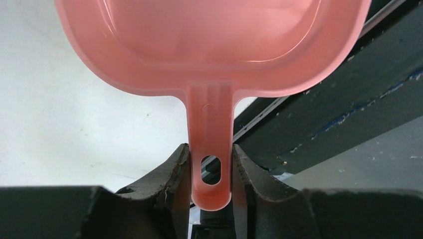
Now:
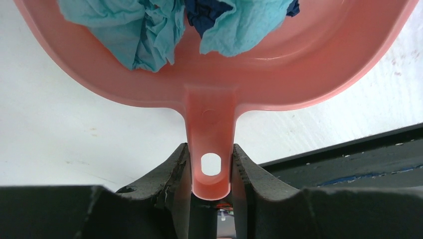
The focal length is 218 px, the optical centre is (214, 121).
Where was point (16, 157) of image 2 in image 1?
[62, 169]
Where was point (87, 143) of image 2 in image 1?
[89, 144]
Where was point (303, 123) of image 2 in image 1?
hidden
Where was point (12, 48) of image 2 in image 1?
out of view
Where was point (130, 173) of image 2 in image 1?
[139, 165]
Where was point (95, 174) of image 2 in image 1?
[117, 172]
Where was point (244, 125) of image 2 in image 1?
hidden
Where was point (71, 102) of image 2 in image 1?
[52, 111]
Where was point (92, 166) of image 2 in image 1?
[109, 165]
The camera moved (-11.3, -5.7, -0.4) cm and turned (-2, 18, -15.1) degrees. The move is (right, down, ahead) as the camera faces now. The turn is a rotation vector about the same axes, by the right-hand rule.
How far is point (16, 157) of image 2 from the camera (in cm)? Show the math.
In image 1: (62, 169)
Lens distortion: small
Without the rotation = (62, 169) rotated by (2, -18, 15.1) degrees = (-83, 110)
Shift in x = -83 - 16 = -99 px
Pixels from centre = -83 - 214 = -297 px
Depth = (focal length * move right - pixels from centre * move ahead) / shift = (218 * (-11.3) - (-297) * (-0.4)) / (-99) = (-2463.4 - 118.8) / (-99) = -2582.2 / (-99) = 26.1 cm
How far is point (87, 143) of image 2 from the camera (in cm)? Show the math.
In image 1: (89, 144)
Lens distortion: small
Without the rotation = (89, 144) rotated by (2, -18, 15.1) degrees = (-27, 88)
Shift in x = -27 - 87 = -114 px
Pixels from centre = -27 - 214 = -241 px
Depth = (focal length * move right - pixels from centre * move ahead) / shift = (218 * (-11.3) - (-241) * (-0.4)) / (-114) = (-2463.4 - 96.4) / (-114) = -2559.8 / (-114) = 22.5 cm
